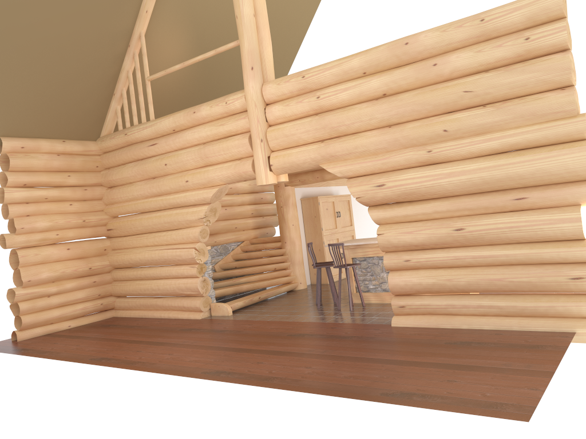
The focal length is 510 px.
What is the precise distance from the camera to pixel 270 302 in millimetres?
11861

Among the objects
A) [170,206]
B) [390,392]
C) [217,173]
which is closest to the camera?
[390,392]

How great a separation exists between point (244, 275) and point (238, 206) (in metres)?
2.03

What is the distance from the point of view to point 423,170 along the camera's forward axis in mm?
7728

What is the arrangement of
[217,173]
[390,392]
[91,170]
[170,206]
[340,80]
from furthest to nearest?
[91,170], [170,206], [217,173], [340,80], [390,392]

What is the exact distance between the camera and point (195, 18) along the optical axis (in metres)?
12.6

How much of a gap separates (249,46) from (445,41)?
371cm

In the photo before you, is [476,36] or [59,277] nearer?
[476,36]

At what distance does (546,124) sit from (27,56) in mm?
9640

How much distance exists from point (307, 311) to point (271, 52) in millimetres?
5177

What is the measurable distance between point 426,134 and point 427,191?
0.85 metres

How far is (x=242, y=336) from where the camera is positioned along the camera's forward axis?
8.69 m

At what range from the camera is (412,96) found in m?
7.74

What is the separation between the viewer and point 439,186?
7541 mm

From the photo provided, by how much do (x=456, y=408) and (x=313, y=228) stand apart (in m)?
9.50

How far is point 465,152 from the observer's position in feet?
24.2

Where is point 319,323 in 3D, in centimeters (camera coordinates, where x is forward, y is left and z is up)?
(900, -46, -184)

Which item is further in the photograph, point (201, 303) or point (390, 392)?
point (201, 303)

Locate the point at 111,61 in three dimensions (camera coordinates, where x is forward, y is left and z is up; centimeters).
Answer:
(1167, 418, 364)

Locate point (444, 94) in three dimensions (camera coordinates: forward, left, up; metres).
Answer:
(7.43, -2.22, 1.84)

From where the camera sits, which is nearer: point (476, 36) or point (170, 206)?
point (476, 36)

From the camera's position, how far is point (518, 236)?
6981mm

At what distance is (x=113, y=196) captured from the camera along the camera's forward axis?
12.3m
